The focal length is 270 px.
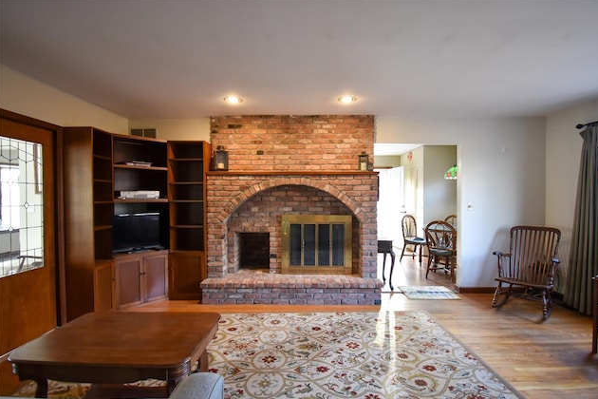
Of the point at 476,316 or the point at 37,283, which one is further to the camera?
the point at 476,316

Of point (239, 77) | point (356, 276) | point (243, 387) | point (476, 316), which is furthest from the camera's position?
point (356, 276)

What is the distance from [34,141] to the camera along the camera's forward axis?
252cm

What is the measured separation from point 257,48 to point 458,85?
1944 millimetres

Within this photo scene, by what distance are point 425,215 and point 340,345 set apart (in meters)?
4.04

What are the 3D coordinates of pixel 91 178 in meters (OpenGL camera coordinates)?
(-2.13, 0.22, -2.82)

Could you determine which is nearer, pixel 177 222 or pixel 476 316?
pixel 476 316

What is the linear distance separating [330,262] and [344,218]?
0.65 metres

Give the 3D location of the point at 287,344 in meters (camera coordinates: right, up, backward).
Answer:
(-0.11, -1.29, -2.45)

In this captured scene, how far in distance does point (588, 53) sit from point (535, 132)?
6.62ft

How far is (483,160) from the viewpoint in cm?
374

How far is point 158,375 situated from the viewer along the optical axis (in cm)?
148

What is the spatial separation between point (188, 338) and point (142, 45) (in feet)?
6.55

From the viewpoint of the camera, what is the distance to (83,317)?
2025mm

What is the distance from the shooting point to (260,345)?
2.44 m

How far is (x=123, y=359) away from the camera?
1.50 metres

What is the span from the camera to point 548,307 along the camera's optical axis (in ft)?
10.2

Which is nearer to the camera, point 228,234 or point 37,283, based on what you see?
point 37,283

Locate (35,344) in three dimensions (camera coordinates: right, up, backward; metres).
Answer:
(-1.58, -0.87, -1.65)

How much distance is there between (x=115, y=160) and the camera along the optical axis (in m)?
3.47

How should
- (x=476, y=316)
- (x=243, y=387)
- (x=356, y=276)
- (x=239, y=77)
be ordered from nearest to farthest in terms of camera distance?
(x=243, y=387) < (x=239, y=77) < (x=476, y=316) < (x=356, y=276)

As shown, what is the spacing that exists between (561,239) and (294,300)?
347cm

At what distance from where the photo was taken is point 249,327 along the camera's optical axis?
2785 mm
